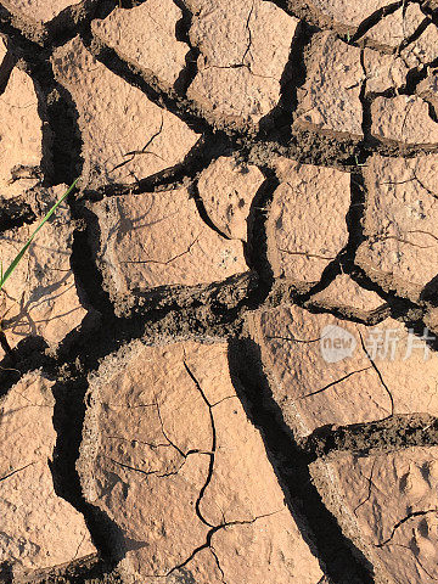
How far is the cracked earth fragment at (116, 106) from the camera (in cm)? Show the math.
Edge pixels: (51, 56), (184, 160)
Actual size ≈ 11.8 cm
Size in the image = √((184 − 51)² + (160 − 56)²) = 169 px
Focal length ≈ 820 px
Distance = focal length × actual size / size in the image = 820 × 11.8 / 169 = 57.3 cm
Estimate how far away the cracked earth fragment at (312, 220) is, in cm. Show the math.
Edge pixels: (307, 164), (307, 283)
Actual size ≈ 8.2 cm
Size in the image = 283 − 164 = 119 px
Distance = focal length × actual size / size in the image = 820 × 8.2 / 119 = 56.5 cm
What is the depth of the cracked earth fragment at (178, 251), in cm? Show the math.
Edge pixels: (96, 263), (243, 244)
Actual size ≈ 9.9 cm
Size in the image = √((243 − 96)² + (263 − 244)²) = 148 px
Distance = focal length × actual size / size in the image = 820 × 9.9 / 148 = 54.9 cm
